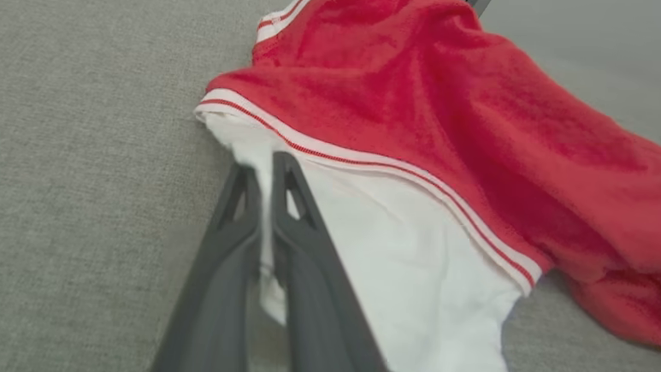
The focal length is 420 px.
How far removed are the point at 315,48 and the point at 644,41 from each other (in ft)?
2.383

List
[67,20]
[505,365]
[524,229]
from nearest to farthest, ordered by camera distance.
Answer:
[505,365] < [524,229] < [67,20]

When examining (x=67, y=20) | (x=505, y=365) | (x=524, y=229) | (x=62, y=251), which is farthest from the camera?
(x=67, y=20)

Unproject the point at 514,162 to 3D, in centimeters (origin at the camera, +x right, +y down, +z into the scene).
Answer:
(7.6, -1.0, 18.4)

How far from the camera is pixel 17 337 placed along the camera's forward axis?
0.121m

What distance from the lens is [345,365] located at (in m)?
0.063

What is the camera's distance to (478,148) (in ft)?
0.639

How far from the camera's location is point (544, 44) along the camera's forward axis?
705 millimetres

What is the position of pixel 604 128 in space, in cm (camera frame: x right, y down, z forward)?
(11.8, -2.5, 19.2)

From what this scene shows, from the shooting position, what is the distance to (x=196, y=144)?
0.186m

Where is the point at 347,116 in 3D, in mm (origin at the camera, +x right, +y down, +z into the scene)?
(8, -33, 198)

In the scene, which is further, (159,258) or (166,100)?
(166,100)

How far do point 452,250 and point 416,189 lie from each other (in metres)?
0.028

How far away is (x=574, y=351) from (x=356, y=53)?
0.157 m

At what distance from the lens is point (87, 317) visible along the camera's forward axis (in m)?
0.130

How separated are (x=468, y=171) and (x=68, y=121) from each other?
0.598ft

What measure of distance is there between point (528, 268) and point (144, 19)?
24.4 centimetres

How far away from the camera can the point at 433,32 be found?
0.672 ft

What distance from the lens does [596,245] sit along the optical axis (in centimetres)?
17.7

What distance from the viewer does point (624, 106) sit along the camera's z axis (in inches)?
13.48

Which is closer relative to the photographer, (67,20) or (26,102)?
(26,102)

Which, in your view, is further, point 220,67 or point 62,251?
point 220,67

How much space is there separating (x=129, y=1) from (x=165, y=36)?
0.048 metres
